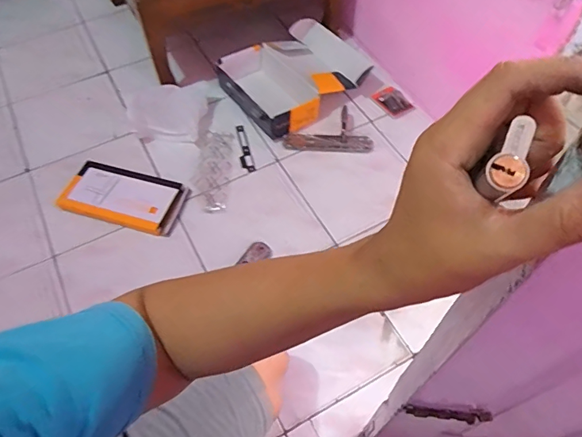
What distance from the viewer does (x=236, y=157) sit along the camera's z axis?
125.5 centimetres

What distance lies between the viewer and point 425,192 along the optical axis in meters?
0.215

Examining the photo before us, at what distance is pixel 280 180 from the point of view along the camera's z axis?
3.963 feet

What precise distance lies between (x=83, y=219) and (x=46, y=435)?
96.9 cm

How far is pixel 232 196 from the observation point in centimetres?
117.2

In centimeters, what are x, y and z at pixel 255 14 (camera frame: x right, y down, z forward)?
(-11.2, -63.5, 140.8)

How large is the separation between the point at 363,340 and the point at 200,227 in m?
0.501

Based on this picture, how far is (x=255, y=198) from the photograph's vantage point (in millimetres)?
1188

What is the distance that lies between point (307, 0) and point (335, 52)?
180mm

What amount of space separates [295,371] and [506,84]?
0.804 m

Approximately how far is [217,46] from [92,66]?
0.430 meters

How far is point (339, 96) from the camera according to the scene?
4.227ft

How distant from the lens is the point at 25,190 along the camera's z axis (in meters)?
1.234

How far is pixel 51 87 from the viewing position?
153.8 cm

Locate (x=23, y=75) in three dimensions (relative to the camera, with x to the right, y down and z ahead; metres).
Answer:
(-0.925, -0.495, 1.569)

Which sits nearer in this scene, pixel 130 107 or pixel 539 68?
pixel 539 68

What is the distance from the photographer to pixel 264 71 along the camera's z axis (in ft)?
4.609

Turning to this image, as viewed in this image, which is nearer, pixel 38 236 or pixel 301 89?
pixel 38 236

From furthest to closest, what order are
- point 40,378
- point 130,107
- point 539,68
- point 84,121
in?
point 84,121, point 130,107, point 40,378, point 539,68

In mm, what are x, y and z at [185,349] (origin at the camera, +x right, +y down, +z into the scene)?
(-81, 101, 349)

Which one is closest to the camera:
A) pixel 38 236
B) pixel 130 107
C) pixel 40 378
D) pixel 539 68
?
pixel 539 68

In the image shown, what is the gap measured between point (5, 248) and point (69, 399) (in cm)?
104.9

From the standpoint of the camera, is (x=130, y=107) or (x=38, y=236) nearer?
(x=38, y=236)
